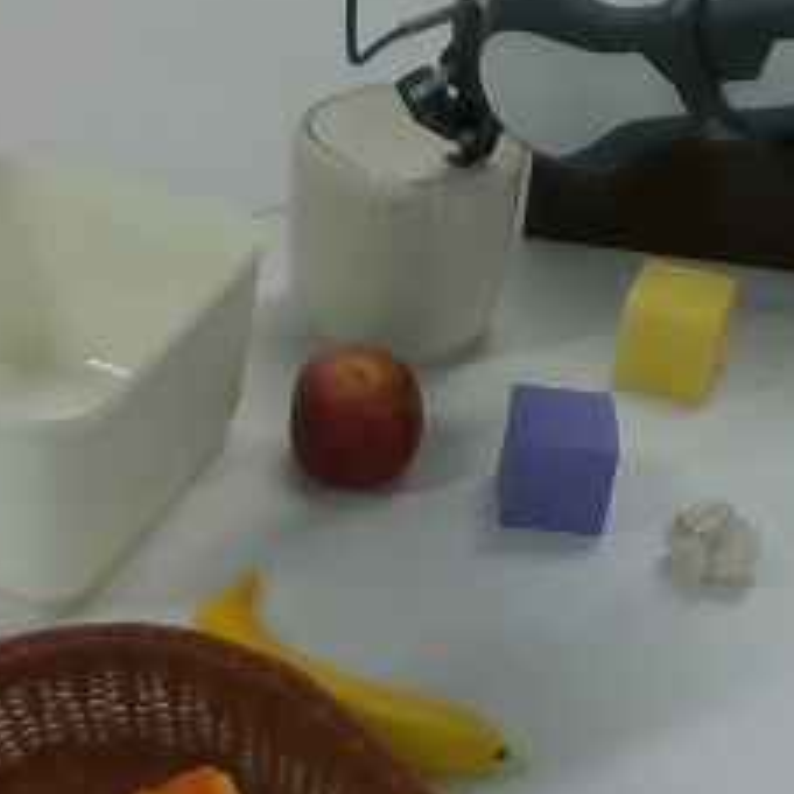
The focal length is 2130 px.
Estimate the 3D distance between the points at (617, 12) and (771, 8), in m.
0.09
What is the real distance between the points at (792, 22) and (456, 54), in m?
0.35
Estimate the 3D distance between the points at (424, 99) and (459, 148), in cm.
8.7
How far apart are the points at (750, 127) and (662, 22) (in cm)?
5.7
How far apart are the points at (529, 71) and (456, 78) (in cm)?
23.1
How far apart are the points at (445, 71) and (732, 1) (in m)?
0.34
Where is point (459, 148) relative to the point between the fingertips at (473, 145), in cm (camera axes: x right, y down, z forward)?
-0.9, 0.4, -2.1
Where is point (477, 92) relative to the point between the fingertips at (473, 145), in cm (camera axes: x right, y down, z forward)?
-0.1, -2.1, -8.9
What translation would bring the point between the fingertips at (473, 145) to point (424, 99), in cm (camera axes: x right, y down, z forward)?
-3.1, -1.5, -10.3
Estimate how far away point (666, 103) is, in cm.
91.9
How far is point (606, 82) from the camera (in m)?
0.93
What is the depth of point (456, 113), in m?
1.24
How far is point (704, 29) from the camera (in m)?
0.88
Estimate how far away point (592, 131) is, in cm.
95.8
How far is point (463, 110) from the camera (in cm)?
124.5
